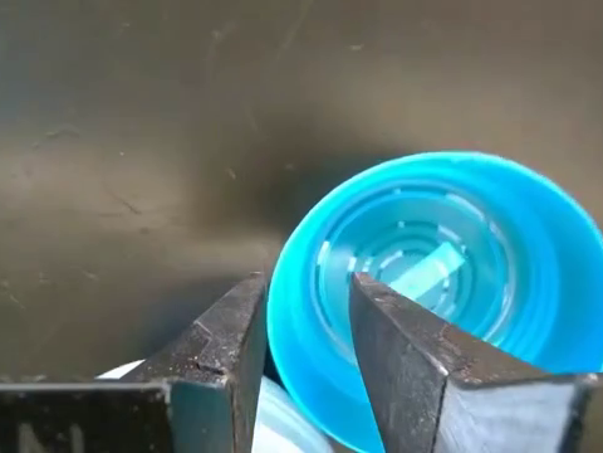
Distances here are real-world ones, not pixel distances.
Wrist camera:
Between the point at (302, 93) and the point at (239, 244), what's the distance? 6.8 cm
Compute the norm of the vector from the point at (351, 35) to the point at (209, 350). 13.5 cm
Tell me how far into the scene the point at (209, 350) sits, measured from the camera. 6.5 cm
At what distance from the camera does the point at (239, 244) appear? 17.7 cm
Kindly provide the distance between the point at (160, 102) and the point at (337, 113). 7.3 cm
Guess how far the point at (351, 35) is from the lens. 15.8 cm
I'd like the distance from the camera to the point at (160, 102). 16.8 cm
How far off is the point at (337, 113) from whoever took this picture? 16.4 cm
